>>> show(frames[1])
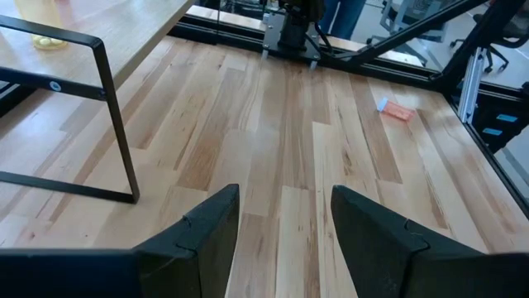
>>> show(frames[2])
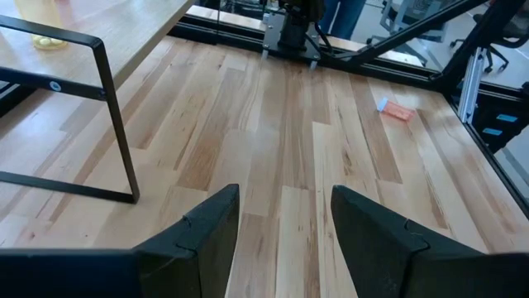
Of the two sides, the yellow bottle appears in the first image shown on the left.
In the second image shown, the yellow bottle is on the left.
